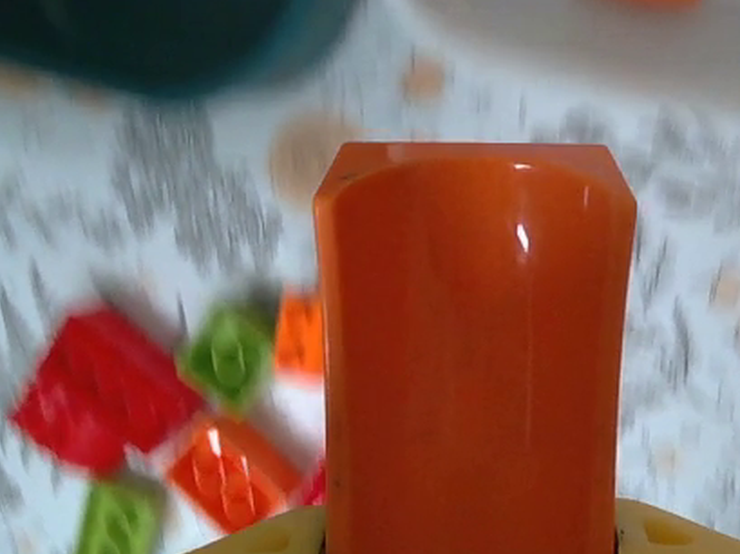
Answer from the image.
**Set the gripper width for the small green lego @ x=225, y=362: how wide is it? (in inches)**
I'd put it at 1.2 in.

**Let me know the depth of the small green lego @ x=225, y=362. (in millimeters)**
Approximately 272 mm.

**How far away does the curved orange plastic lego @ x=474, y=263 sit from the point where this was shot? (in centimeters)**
About 7.2 cm.

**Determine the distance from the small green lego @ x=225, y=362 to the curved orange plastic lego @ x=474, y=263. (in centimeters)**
~22.2 cm

